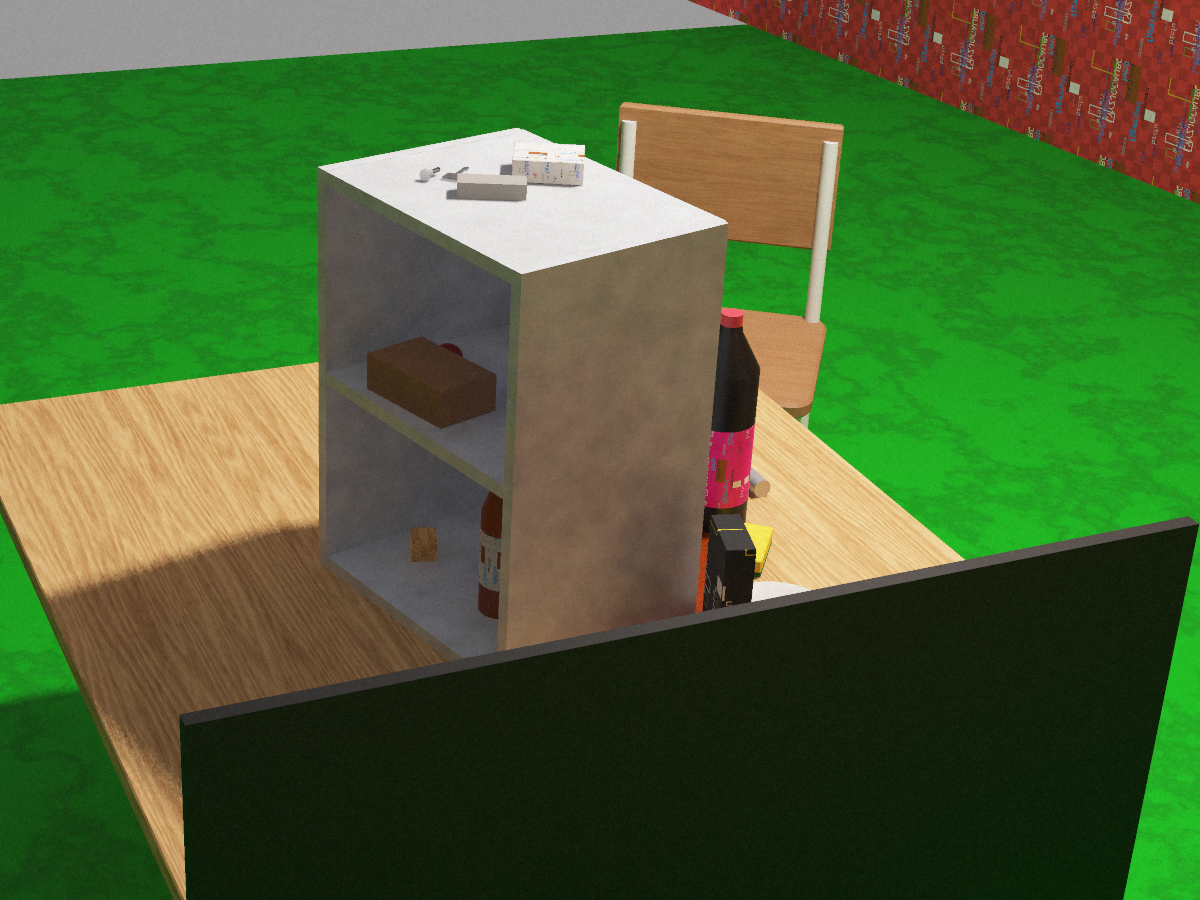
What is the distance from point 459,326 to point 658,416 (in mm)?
387

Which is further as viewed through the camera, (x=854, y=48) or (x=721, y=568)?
(x=854, y=48)

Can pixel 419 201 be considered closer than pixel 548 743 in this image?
No

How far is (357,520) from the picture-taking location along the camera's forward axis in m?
2.82

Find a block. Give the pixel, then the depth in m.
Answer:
(492, 187), 2.515 m

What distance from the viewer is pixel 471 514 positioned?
293.7cm

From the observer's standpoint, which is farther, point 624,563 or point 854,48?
point 854,48

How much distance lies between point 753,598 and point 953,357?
2535 mm

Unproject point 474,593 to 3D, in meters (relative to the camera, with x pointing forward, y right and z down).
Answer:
(2.747, -0.160, 0.183)

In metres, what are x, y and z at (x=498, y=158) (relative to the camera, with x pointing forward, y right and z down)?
(2.655, -0.125, -0.359)

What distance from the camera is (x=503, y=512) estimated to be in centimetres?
245.8

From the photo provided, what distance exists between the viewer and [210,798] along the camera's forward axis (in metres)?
2.06

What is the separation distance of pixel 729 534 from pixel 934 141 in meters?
4.35

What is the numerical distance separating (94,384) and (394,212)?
8.161 feet

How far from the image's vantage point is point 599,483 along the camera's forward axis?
2.52 meters

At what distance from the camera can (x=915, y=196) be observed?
6.24m

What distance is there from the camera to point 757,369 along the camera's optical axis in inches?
113.52

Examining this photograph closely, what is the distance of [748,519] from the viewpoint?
3.01 m
